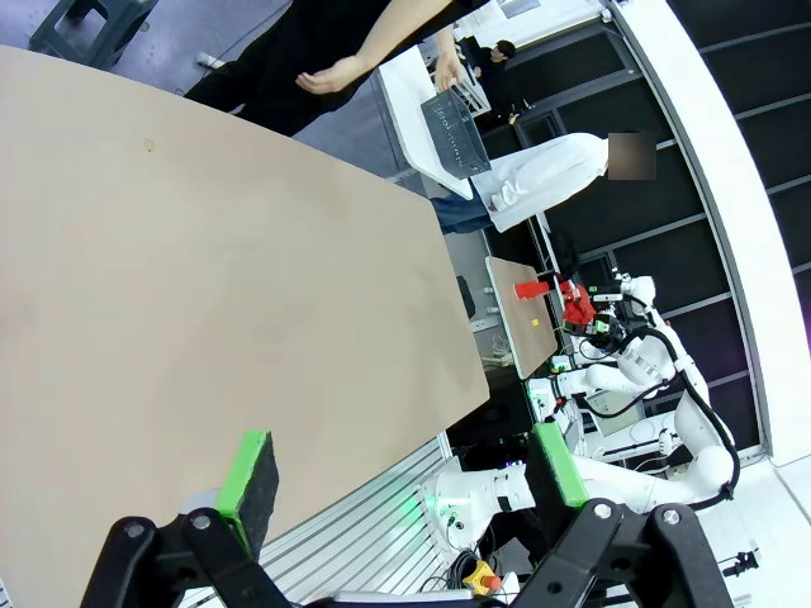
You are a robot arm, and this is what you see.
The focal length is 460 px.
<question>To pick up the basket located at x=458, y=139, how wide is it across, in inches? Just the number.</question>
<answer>6.1</answer>
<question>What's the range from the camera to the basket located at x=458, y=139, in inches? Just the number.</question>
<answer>58.9</answer>
